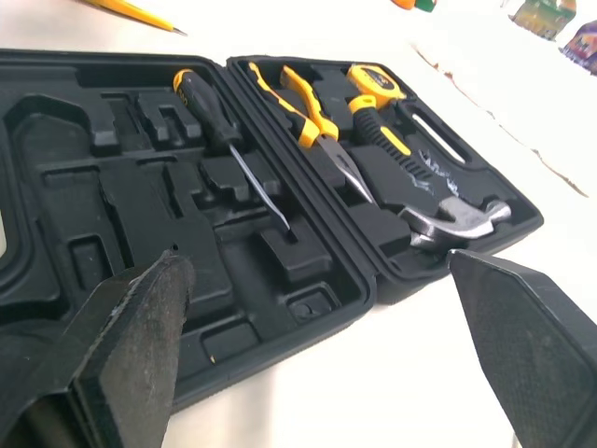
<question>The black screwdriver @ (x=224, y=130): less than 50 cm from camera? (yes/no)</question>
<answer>yes</answer>
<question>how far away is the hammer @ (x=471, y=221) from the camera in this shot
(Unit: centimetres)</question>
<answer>Around 25 cm.</answer>
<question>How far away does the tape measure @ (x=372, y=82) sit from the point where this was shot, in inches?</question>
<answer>Close to 14 in.</answer>
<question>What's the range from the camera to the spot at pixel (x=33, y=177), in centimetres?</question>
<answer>That's 19 cm.</answer>
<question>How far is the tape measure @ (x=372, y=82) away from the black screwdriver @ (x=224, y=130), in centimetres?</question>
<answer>I'd say 18 cm.</answer>
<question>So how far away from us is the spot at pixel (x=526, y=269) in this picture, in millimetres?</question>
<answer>Roughly 75 mm.</answer>
